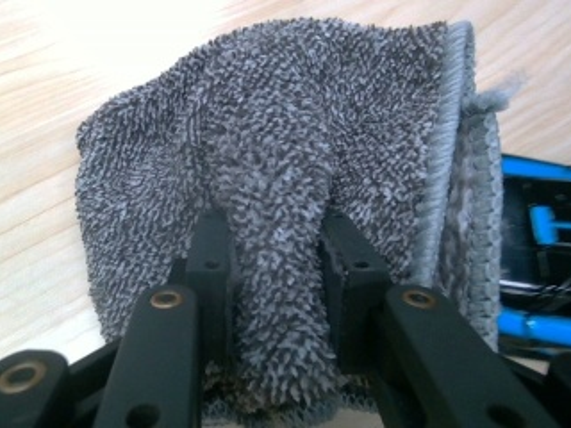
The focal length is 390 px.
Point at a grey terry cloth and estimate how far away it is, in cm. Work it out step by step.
Location: (313, 115)
Edges: (81, 222), (498, 222)
Span in the image = 498 - 81 = 417 px
True span ≈ 10.6 cm
Depth = focal length · true span / span in the image = 390 · 10.6 / 417 = 9.9 cm
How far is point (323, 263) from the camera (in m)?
0.08
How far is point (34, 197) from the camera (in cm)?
13.9
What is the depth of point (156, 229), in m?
0.10
